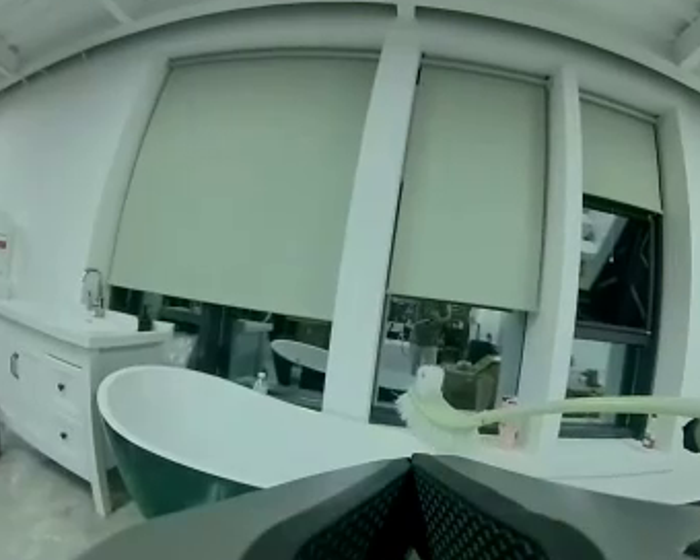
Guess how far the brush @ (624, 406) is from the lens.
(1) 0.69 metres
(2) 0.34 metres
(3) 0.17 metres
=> (3)
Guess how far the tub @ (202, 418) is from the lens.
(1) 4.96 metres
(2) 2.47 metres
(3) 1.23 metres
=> (3)
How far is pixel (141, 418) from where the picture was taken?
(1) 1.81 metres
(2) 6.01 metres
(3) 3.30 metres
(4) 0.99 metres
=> (4)
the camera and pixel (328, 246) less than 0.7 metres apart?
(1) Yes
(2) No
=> (2)
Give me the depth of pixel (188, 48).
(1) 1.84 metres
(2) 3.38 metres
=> (1)
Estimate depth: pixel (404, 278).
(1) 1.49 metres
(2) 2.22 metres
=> (1)
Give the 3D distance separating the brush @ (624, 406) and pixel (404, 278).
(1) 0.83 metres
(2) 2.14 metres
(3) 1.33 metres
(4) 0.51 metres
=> (3)
